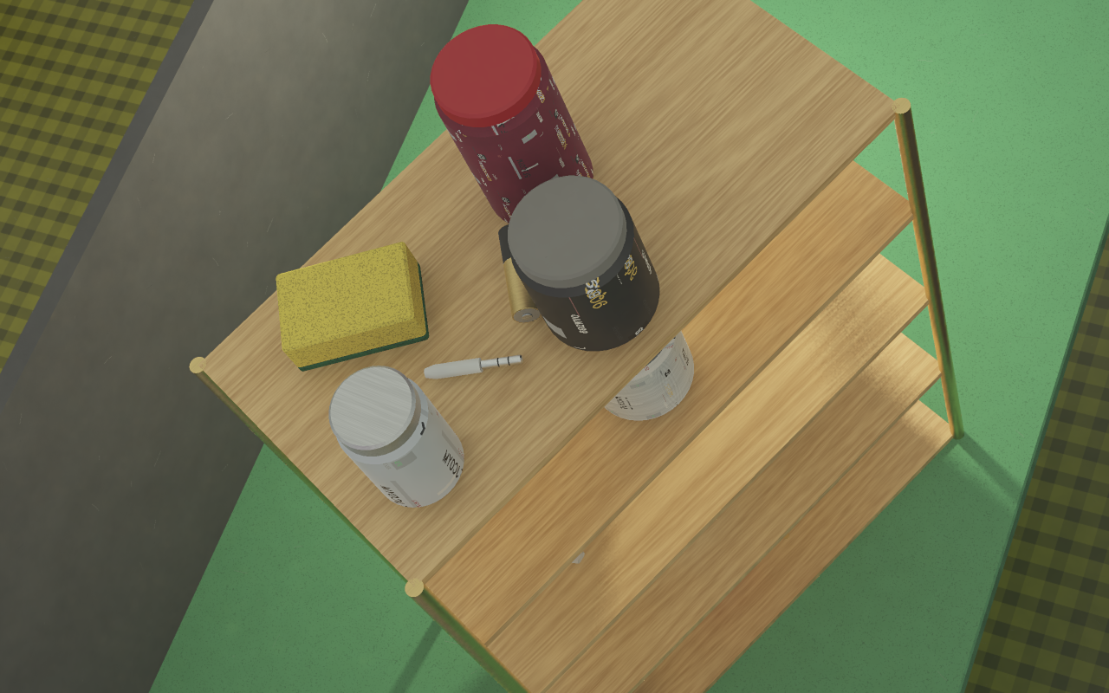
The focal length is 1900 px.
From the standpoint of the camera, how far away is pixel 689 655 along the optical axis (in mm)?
1810

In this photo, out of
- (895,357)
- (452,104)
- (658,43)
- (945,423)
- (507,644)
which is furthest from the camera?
(945,423)

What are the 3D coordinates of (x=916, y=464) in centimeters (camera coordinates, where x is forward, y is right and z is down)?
(183.4, 35.0, 11.4)

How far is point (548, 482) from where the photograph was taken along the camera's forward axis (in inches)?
56.46

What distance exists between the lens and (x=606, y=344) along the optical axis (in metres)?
1.29

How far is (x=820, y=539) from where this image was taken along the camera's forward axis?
182.7 cm

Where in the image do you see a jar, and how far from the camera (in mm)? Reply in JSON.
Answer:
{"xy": [583, 263], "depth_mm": 1210}

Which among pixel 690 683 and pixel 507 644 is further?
pixel 690 683

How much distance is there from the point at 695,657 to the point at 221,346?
640 mm

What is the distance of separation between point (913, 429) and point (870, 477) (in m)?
0.07

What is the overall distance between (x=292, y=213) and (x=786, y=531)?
640 mm

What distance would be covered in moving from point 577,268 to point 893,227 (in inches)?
13.71

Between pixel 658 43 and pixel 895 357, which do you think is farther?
pixel 895 357

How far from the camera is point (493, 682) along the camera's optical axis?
6.093ft

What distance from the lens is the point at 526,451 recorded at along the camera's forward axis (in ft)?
4.21

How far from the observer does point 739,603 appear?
1.82 meters

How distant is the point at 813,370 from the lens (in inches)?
62.22

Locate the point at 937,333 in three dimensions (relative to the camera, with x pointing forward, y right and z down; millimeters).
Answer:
(1635, 331, -11)
